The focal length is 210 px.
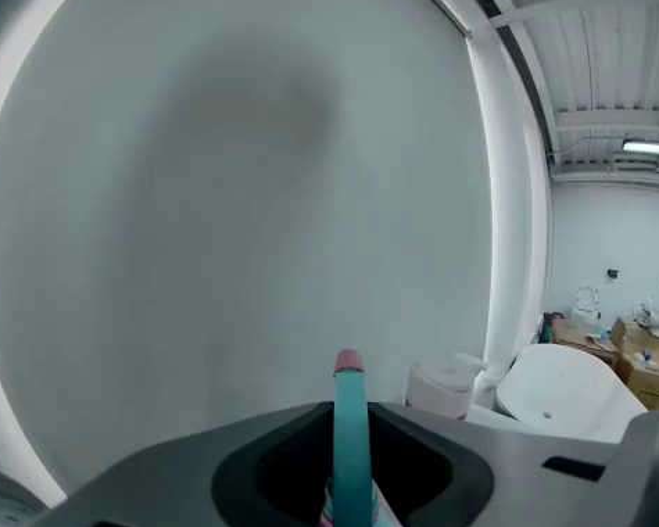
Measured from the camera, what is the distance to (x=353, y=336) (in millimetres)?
378

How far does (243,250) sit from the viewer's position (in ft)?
0.923

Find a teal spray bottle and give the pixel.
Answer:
(351, 472)

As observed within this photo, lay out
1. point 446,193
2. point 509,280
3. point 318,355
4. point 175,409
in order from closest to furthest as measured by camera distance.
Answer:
point 175,409, point 318,355, point 446,193, point 509,280

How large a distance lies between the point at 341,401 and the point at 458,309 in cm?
70.6

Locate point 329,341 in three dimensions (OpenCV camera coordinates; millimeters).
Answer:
(-2, 137, 350)

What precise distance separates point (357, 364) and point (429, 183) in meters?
0.553

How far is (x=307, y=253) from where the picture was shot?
33.1 cm

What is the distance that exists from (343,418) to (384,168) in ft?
1.491

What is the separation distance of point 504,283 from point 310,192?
97.1 cm

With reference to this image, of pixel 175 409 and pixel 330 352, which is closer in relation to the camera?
pixel 175 409

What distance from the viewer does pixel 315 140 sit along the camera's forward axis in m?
0.339

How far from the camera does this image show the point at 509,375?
2.165 ft

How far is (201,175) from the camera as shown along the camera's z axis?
252 millimetres

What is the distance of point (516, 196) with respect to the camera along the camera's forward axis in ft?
2.453

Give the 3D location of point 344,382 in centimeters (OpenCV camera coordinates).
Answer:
(0.7, 5.9, 9.4)

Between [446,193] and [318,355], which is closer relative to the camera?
[318,355]

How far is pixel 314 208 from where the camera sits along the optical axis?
33.9 cm
